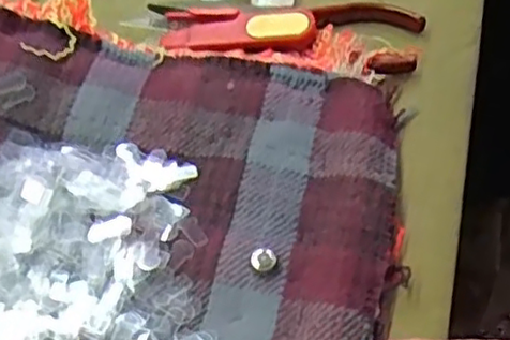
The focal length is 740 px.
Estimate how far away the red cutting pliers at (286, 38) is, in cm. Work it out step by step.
Edge pixels: (148, 6), (416, 33)
True span across the view ≈ 14.6 cm
Apparent span = √((416 - 148)² + (33 - 6)²) = 269 px
Distance = focal length × true span / apparent span = 740 × 14.6 / 269 = 40.2 cm
